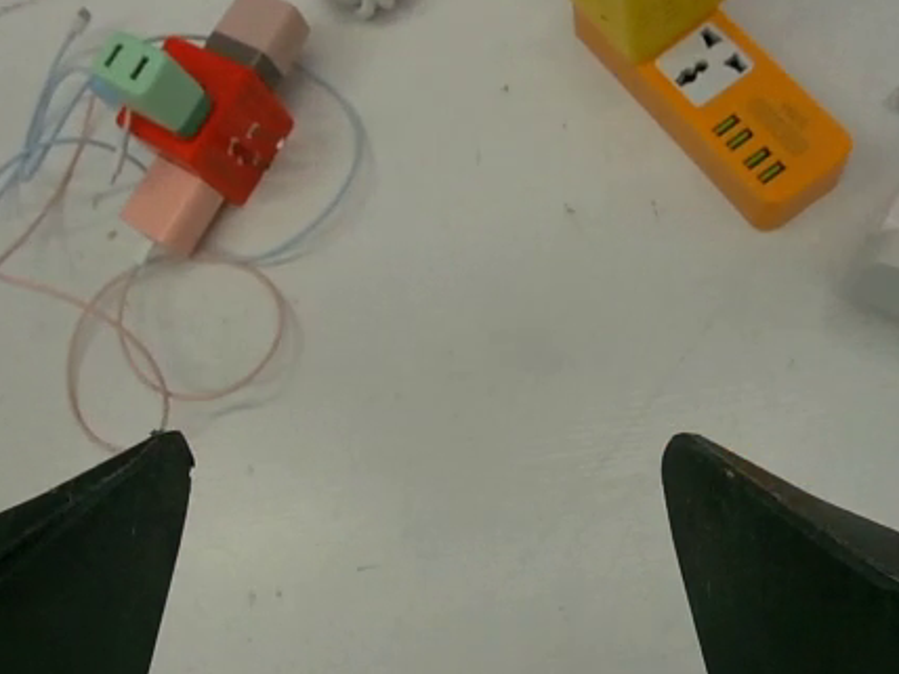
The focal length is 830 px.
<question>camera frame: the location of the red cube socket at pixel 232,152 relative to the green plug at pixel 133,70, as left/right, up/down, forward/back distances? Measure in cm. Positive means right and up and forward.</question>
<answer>[3.3, -2.5, 5.7]</answer>
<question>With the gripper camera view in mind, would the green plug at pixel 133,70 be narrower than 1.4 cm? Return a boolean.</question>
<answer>False</answer>
